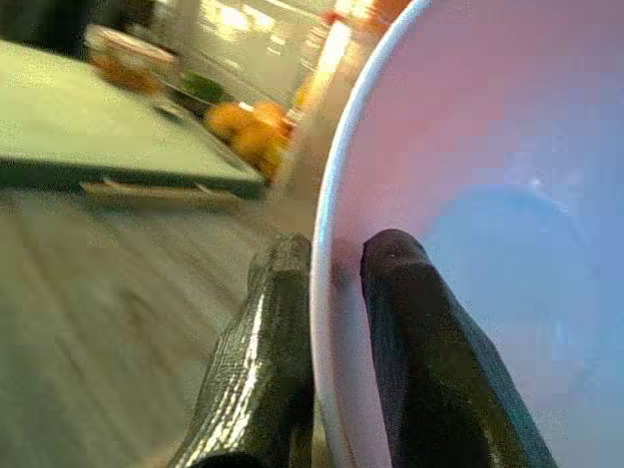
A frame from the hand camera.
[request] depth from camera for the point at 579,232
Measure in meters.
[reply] Roughly 0.128 m.
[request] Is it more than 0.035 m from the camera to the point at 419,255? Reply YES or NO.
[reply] YES
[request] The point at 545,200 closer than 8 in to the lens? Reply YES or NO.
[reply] YES
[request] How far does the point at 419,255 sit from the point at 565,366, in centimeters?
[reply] Approximately 8.4 cm.
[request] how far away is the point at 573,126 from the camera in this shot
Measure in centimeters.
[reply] Roughly 11.7 cm.
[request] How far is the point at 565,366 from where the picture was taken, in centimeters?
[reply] Close to 12.7 cm.
